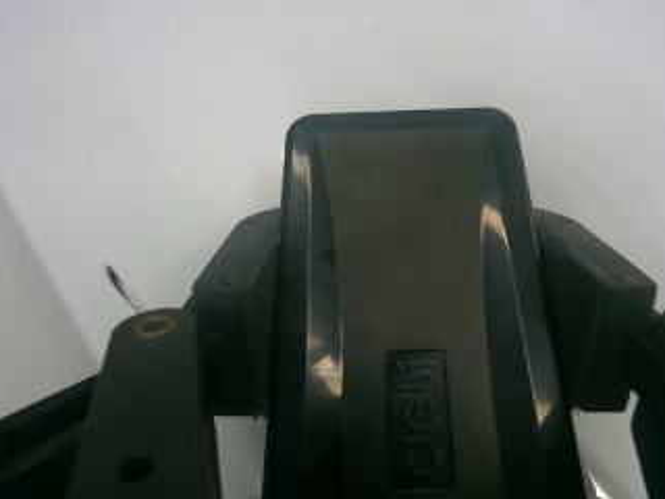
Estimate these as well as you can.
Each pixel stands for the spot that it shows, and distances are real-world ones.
Query: Measure the straight-line distance from the spot at (246,53) to the spot at (518,273). A rough figure will do.
Result: 111mm.
Query: What distance is the spot at (518,273) from the camera at? A rough figure will do.
Result: 80mm.
Query: Which has the larger depth value, the spot at (481,127) or the spot at (246,53)?
Result: The spot at (246,53).
